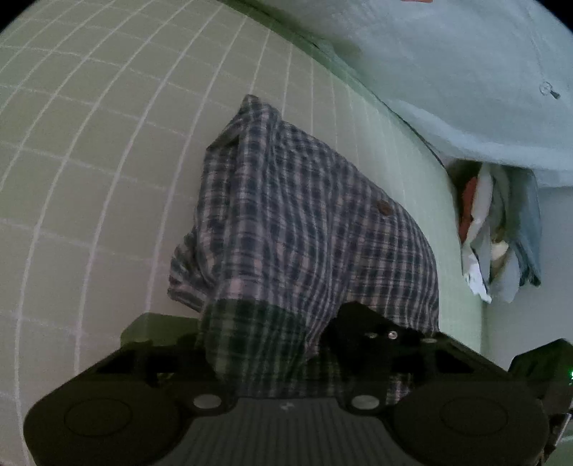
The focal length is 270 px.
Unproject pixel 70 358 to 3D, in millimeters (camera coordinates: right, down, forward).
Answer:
(-113, 52, 98)

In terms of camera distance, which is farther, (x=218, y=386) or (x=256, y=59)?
(x=256, y=59)

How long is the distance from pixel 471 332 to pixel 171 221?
0.699 meters

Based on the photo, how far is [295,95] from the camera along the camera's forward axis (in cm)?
26.0

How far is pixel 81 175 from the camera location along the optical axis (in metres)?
0.119

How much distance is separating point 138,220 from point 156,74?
0.424 ft

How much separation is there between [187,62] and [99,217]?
6.34 inches

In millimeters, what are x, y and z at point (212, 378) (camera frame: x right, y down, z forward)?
(-22, 35, 71)

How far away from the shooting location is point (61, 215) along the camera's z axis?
108 mm

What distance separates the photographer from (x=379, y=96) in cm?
42.8

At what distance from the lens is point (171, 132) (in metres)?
0.162

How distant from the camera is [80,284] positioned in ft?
0.364

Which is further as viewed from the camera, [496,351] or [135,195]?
[496,351]

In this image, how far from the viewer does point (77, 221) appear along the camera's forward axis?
0.115 metres

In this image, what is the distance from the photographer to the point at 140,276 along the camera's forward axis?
0.134 metres

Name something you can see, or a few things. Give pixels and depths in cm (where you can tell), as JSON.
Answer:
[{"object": "light blue sheet", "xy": [466, 90], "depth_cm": 31.5}, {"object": "pale green grid mat", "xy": [107, 161], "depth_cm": 13.1}, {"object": "brown button", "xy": [384, 206]}, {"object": "blue-and-white plaid shirt", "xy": [304, 222]}]

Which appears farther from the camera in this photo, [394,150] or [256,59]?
[394,150]

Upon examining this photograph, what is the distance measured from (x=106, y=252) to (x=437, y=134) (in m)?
0.618
